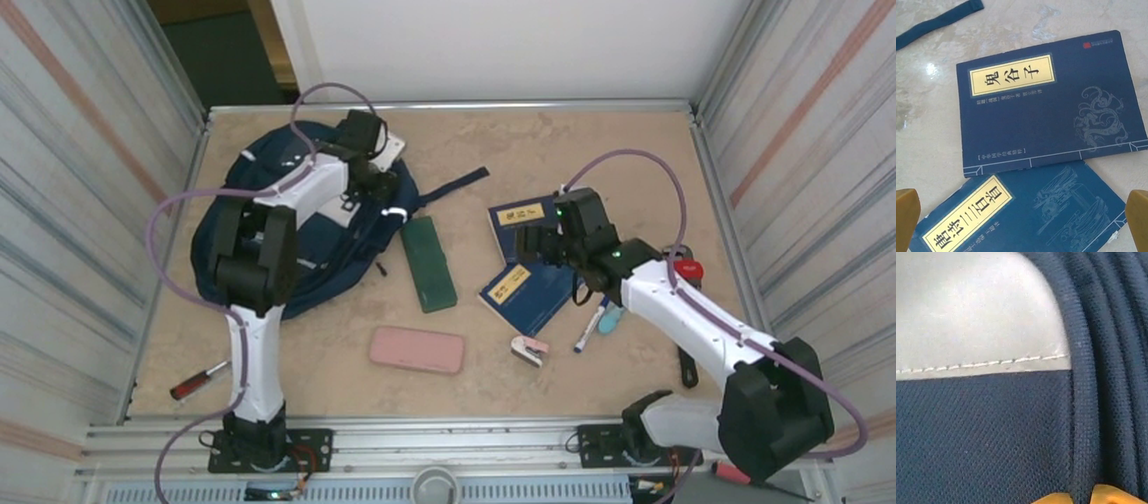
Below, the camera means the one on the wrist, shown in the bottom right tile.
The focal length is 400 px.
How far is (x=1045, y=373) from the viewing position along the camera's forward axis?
0.111 metres

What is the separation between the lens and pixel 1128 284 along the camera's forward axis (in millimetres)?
106

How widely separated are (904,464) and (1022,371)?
0.048 metres

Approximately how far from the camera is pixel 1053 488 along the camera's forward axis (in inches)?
4.32

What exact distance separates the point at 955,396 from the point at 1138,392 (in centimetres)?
5.4

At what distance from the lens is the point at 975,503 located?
12.0 centimetres

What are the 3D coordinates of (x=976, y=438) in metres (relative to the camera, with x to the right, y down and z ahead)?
(-0.013, 0.018, 0.120)

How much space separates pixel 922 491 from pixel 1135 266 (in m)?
0.091

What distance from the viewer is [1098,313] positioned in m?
0.106

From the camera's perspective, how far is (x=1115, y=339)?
10.3 centimetres

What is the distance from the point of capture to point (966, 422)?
121 millimetres

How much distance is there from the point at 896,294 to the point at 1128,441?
0.083 metres

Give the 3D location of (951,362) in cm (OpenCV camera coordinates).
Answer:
(-2.0, -0.5, 12.2)

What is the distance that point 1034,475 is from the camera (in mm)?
113

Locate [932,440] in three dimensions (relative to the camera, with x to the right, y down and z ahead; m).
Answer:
(-0.026, 0.019, 0.125)

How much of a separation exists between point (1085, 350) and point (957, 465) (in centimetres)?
5.2

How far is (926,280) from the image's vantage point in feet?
0.408

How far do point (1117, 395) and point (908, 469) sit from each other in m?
0.068
